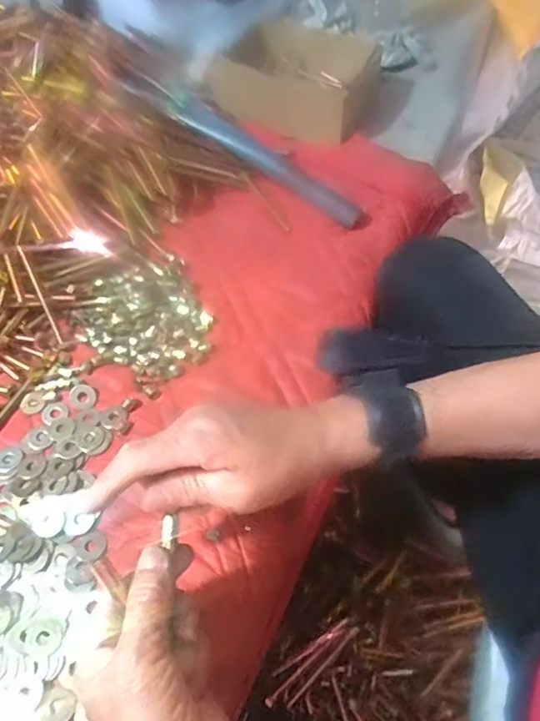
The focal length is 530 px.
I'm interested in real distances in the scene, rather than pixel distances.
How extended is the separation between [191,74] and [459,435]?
0.617 meters

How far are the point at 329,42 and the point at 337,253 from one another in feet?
1.195

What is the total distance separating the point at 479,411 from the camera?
1.088ft

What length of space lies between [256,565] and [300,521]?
0.070m

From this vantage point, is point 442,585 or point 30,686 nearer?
point 30,686

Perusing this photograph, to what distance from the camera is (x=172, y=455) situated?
295 mm

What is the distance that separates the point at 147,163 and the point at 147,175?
0.041 ft

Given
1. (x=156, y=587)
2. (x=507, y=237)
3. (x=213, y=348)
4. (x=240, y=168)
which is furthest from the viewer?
(x=507, y=237)

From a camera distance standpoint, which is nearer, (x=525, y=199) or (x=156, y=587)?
(x=156, y=587)

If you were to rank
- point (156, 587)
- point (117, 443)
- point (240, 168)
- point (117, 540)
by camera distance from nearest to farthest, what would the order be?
point (156, 587) → point (117, 540) → point (117, 443) → point (240, 168)

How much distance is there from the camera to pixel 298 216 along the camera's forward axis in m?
0.575

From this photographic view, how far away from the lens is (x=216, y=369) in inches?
18.36

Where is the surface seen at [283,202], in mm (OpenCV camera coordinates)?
(15, -174, 588)

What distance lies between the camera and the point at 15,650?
1.111 feet

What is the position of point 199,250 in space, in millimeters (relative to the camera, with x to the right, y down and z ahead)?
(-73, -114, 553)

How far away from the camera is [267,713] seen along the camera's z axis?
53.9cm

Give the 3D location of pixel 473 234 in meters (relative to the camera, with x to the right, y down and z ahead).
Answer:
(0.446, -0.276, 1.168)

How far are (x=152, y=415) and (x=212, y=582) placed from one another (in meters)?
0.146

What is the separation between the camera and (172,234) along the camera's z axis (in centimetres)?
56.3

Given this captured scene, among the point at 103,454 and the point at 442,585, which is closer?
the point at 103,454

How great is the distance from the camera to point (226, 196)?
60.3cm

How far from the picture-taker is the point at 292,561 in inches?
16.53

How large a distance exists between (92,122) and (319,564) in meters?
0.561
